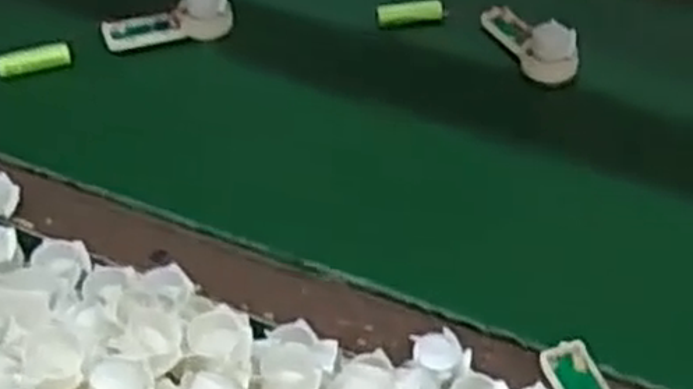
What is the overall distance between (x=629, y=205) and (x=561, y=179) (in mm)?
60

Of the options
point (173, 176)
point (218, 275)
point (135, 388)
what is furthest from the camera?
point (173, 176)

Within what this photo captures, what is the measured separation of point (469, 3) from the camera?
79.4 centimetres

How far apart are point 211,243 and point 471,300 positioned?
25.7 cm

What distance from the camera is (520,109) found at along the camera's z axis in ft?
2.532

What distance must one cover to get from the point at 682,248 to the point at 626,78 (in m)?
0.144

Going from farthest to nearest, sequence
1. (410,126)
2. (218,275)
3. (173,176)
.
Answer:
1. (410,126)
2. (173,176)
3. (218,275)

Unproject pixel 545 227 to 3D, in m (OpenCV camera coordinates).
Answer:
(0.157, 0.026, 0.785)

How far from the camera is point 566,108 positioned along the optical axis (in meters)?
0.777

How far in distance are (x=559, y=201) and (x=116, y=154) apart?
338mm

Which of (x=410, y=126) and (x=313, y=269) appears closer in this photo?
(x=313, y=269)

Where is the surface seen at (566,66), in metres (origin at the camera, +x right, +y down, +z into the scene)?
(0.157, -0.091, 0.707)

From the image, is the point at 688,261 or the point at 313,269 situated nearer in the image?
the point at 313,269

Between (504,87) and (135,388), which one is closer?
(135,388)

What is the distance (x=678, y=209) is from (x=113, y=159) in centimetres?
43.1

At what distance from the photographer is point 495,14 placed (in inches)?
29.71

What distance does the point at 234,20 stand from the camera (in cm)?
76.5

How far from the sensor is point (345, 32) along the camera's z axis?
0.773m

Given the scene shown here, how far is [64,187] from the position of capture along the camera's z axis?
646 millimetres

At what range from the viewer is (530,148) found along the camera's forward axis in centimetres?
77.8

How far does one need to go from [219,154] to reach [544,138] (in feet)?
0.836

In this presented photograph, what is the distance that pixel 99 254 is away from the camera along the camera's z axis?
583 millimetres

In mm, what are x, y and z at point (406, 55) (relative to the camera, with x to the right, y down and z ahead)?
(46, -107, 770)
